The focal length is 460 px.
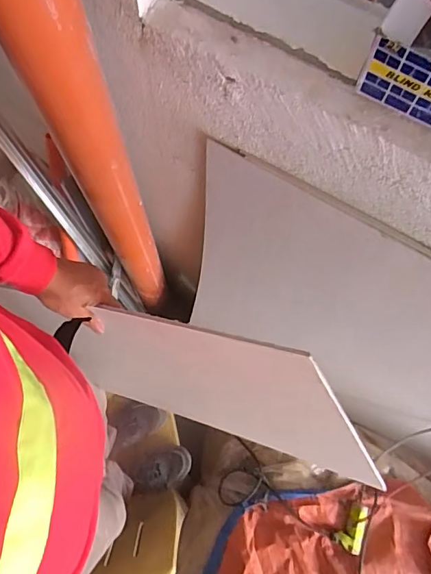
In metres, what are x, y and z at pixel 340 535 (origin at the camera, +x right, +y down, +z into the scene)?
(0.309, 0.620, 1.161)

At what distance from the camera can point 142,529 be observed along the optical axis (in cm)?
98.4

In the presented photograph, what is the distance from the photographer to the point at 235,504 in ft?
4.083

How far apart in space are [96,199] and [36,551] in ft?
2.326

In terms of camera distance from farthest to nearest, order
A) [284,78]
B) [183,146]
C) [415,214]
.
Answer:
[183,146], [415,214], [284,78]

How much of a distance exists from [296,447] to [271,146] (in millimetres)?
480

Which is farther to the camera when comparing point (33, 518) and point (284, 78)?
point (284, 78)

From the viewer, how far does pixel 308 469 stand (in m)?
1.208

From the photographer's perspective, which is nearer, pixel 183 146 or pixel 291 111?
pixel 291 111

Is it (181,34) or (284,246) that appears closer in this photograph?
(181,34)

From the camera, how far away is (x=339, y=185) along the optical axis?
68.1 cm

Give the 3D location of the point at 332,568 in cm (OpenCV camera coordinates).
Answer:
(28.1, 68.5, 112.8)

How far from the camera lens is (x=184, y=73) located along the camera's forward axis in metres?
0.657

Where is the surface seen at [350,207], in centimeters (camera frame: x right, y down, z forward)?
(19.8, -11.9, 70.0)

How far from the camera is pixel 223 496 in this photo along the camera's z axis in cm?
127.7

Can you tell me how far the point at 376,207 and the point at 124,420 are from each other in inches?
37.94

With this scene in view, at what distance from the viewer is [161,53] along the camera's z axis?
646 millimetres

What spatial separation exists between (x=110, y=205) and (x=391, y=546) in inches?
41.35

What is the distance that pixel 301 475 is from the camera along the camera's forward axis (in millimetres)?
1207

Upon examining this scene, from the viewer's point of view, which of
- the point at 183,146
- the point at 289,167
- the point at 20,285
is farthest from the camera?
the point at 183,146

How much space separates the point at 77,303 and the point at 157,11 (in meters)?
0.397

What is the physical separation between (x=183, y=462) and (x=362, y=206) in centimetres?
88.7

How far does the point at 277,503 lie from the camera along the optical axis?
1218mm
